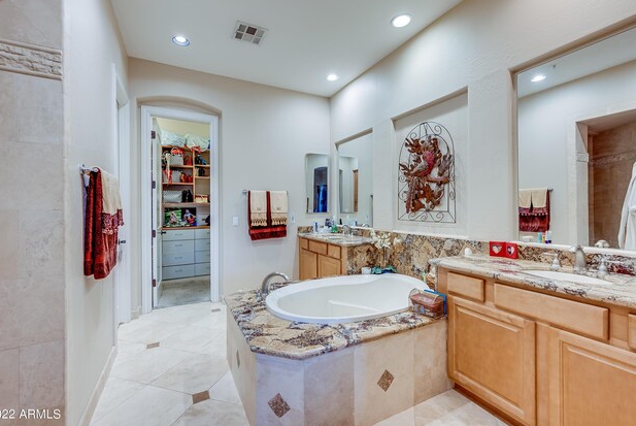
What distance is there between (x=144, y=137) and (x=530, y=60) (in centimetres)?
377

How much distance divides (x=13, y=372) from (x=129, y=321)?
2.16 m

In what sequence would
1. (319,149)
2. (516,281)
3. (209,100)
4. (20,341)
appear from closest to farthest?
(20,341) → (516,281) → (209,100) → (319,149)

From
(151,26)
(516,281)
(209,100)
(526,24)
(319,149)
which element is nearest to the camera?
(516,281)

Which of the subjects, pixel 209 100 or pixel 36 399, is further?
pixel 209 100

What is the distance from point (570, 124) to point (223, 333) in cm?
328

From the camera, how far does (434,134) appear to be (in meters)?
2.70

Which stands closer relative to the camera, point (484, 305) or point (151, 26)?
point (484, 305)

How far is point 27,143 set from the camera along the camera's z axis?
1.21 metres

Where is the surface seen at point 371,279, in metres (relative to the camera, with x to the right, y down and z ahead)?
(0.52, 0.64, 2.73)

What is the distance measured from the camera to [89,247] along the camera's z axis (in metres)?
1.55

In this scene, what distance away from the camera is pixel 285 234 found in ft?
12.9

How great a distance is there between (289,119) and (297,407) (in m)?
3.55

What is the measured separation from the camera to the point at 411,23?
2.60m

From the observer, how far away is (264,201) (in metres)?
3.79

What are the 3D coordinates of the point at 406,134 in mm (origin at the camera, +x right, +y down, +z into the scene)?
(949, -838, 3007)

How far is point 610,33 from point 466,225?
144 centimetres

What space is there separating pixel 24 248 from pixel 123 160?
7.21ft

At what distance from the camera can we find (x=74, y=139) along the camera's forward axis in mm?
1416

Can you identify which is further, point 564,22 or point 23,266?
point 564,22

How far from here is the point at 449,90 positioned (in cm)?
245

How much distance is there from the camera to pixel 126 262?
10.1 feet

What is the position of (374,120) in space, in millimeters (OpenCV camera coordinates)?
(680, -1111, 3363)
